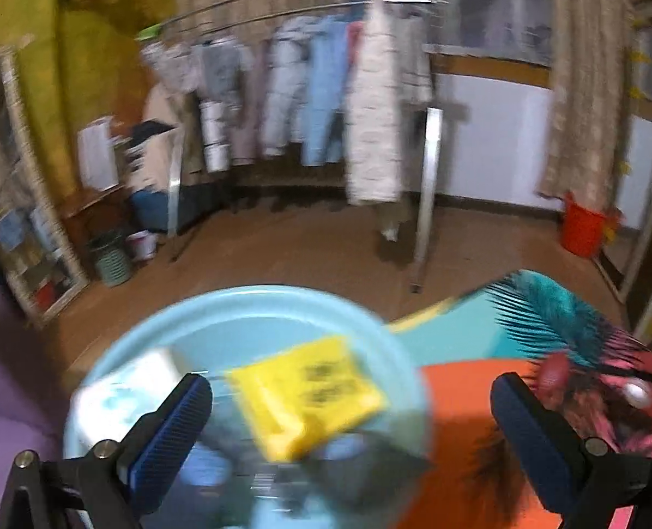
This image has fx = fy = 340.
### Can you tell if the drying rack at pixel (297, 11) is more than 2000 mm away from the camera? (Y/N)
N

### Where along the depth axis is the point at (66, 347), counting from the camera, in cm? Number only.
114.9

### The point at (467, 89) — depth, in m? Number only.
1.683

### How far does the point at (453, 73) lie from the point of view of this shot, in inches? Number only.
65.4

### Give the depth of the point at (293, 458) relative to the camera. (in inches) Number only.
7.2

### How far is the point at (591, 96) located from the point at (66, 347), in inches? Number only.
117.2

